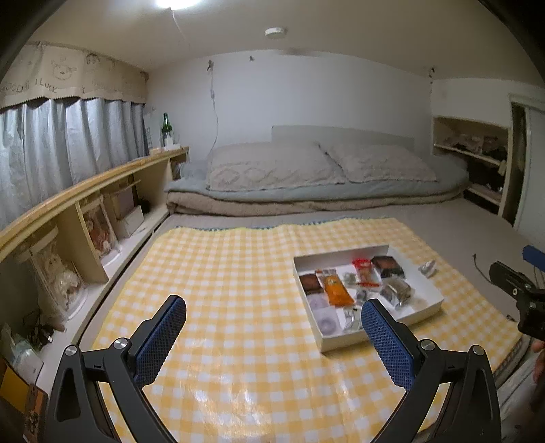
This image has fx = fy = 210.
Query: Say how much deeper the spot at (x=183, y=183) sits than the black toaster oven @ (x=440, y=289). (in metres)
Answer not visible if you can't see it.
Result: not visible
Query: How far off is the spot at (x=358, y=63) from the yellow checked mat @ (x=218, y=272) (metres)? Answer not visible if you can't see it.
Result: The direct distance between the yellow checked mat @ (x=218, y=272) and the spot at (x=358, y=63) works out to 1.603 m.
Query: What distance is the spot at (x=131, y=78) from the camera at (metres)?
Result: The z-distance from the camera to the spot at (x=131, y=78) is 0.872 m.
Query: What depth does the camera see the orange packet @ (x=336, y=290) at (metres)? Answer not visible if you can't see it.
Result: The depth of the orange packet @ (x=336, y=290) is 0.470 m.
